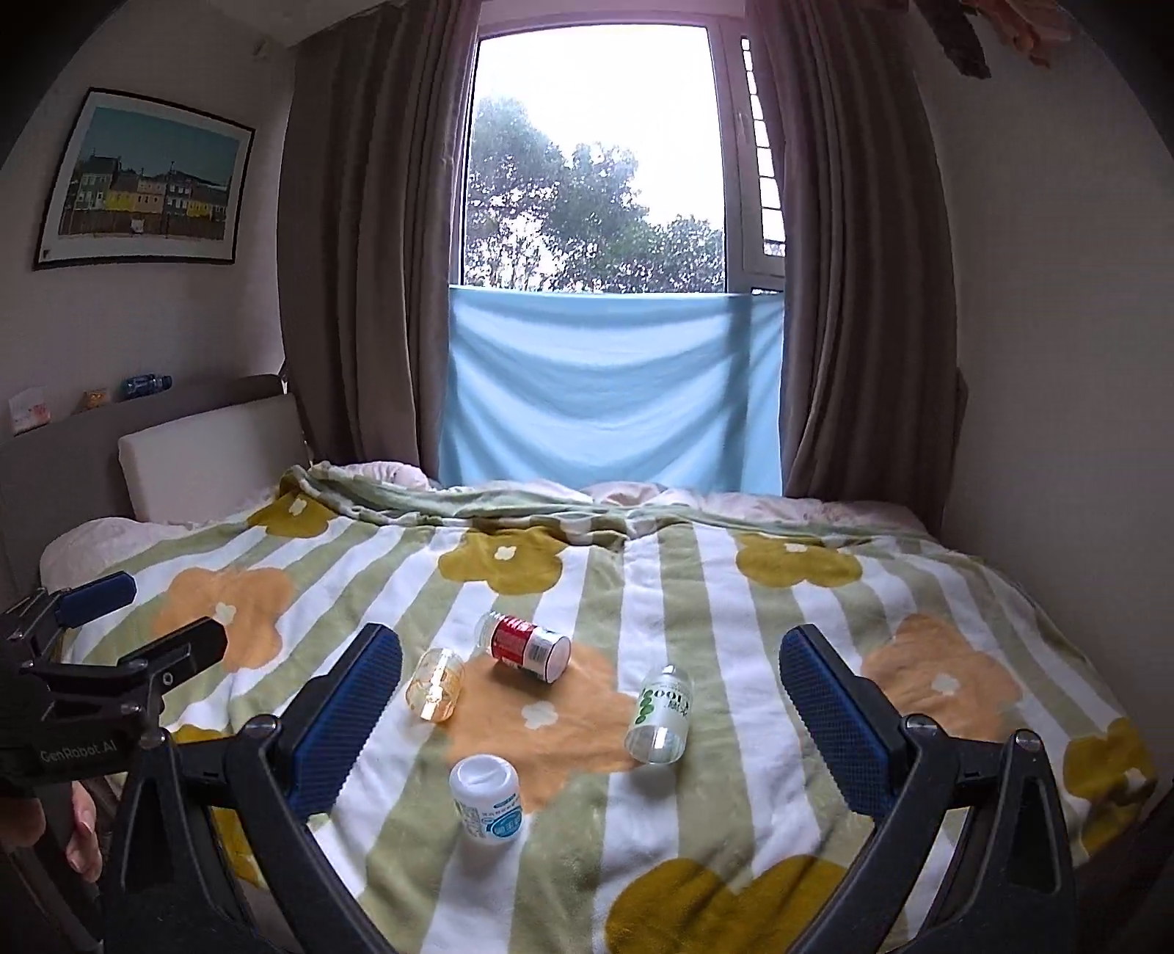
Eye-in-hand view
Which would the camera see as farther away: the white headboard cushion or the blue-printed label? the white headboard cushion
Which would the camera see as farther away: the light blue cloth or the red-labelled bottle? the light blue cloth
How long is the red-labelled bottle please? ~5.0 inches
